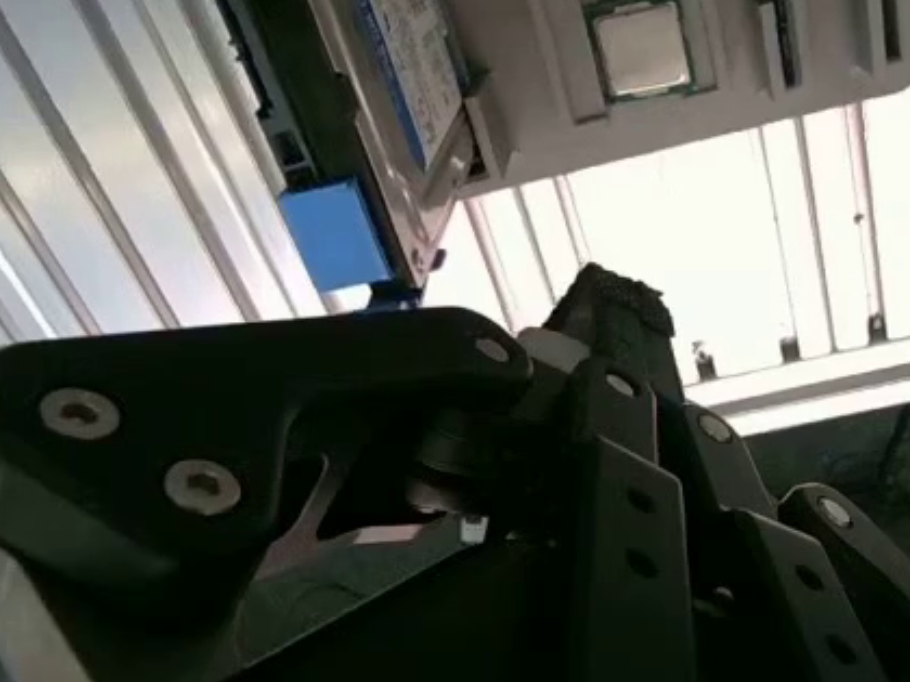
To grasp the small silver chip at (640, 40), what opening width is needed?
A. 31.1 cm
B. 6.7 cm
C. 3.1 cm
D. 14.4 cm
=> C
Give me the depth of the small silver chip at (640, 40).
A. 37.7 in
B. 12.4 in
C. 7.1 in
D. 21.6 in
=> B
